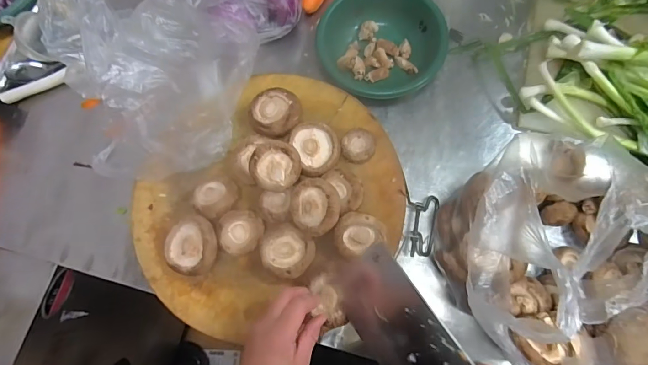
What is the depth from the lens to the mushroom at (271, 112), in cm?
51.7
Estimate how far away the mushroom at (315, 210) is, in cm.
45.4
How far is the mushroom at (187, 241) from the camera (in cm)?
45.9
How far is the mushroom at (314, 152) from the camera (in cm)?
50.4
